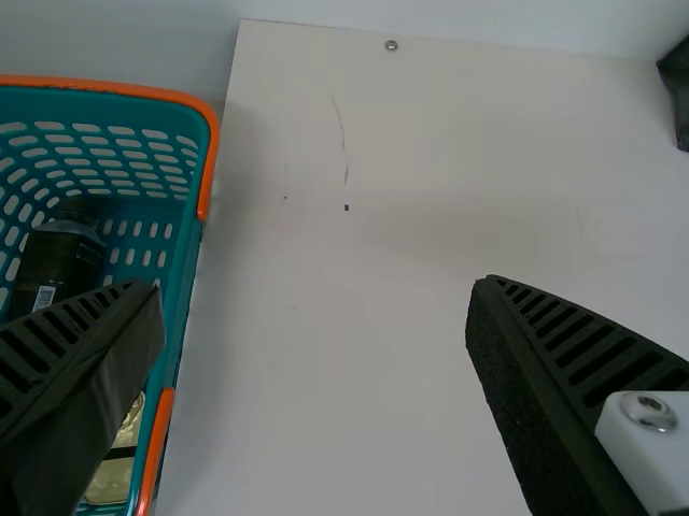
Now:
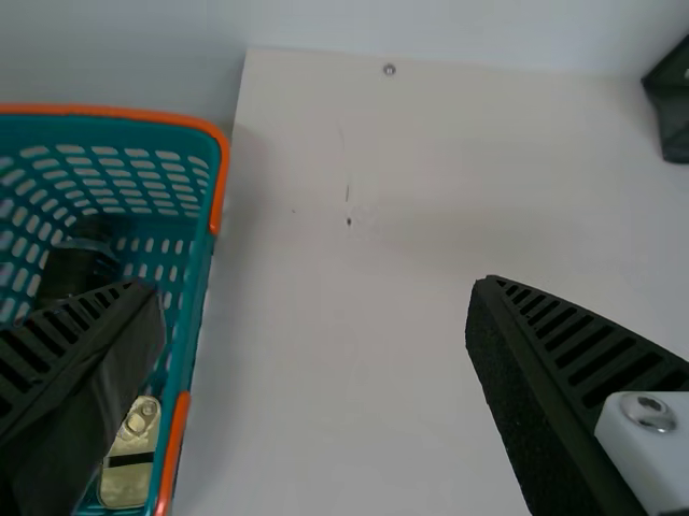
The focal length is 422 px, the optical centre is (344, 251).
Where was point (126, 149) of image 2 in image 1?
[110, 127]
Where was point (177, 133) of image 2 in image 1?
[163, 110]
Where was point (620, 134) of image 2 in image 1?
[632, 121]
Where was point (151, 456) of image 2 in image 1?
[133, 451]
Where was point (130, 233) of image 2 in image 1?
[117, 216]
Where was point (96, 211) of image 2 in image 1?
[80, 192]
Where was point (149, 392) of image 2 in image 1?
hidden
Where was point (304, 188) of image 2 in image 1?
[299, 172]
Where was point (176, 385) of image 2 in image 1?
[159, 377]
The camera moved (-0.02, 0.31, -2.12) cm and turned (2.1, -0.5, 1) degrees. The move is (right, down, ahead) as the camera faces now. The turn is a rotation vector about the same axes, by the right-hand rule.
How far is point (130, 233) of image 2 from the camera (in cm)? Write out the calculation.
Match in image 1: (117, 216)
Lens distortion: small
Corrected for the turn = (117, 216) rotated by (-2.1, 0.5, -1) degrees = (122, 236)
Parallax in x = 122 - 130 = -8 px, too small to triangulate
Depth by eye: about 55.3 cm
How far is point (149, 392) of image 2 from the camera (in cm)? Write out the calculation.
Match in image 1: hidden, so can't triangulate
Depth by eye: about 44.0 cm
